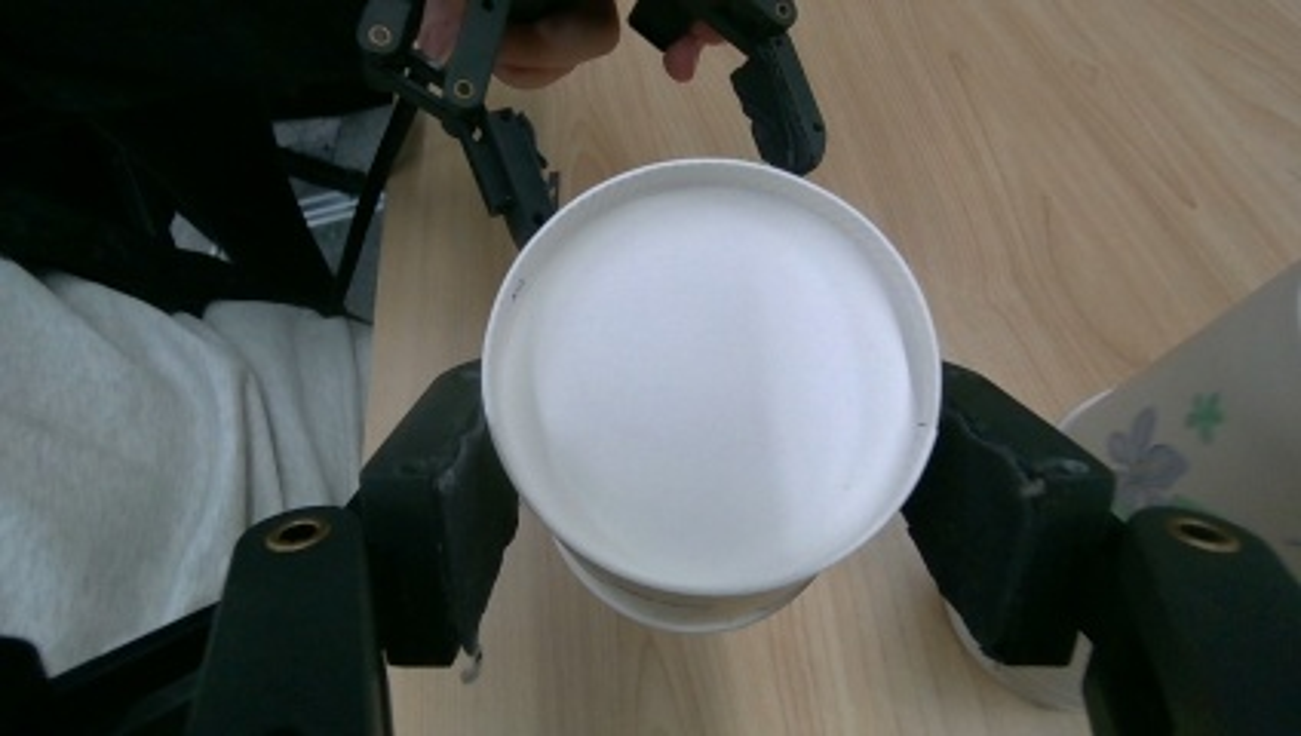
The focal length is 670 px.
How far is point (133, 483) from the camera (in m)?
0.28
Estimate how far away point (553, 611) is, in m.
0.27
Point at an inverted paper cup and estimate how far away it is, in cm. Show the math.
Pixel: (710, 378)
Endpoints: (527, 505), (897, 252)
Size in pixels = √((897 - 527)² + (505 - 252)²) = 448 px
Real size ≈ 5.6 cm
Depth = focal length × real size / size in pixels = 670 × 5.6 / 448 = 8.4 cm
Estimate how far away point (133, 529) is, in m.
0.28
